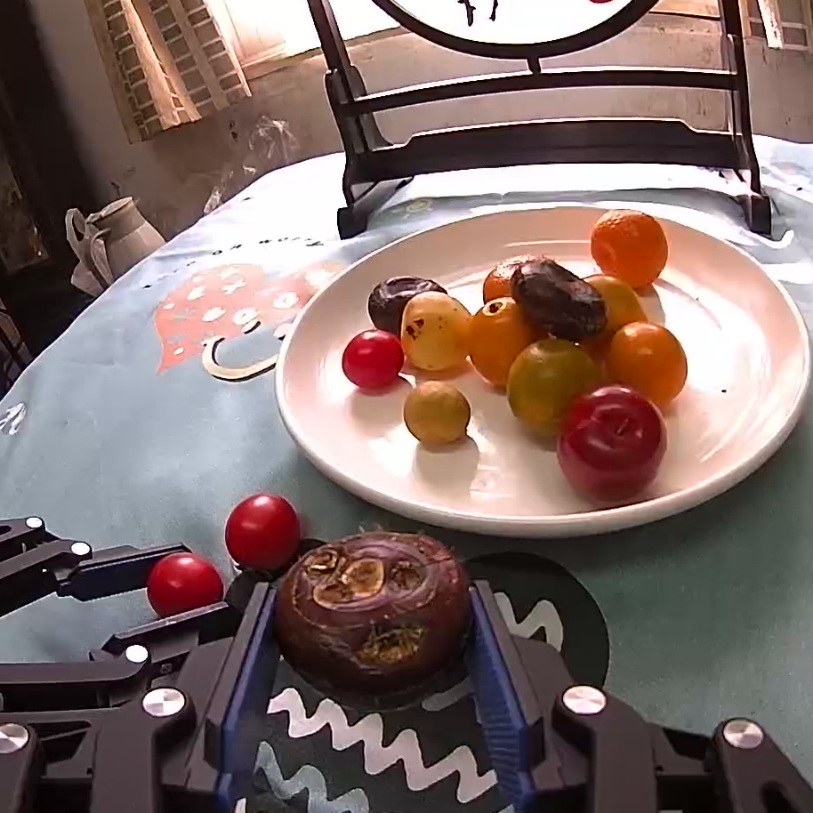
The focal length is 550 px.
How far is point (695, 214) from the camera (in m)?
0.329
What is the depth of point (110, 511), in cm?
26.9
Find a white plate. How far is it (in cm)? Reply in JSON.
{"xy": [741, 330], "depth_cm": 22.4}
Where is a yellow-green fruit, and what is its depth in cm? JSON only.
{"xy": [435, 411], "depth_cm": 21.8}
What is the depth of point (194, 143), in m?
1.164
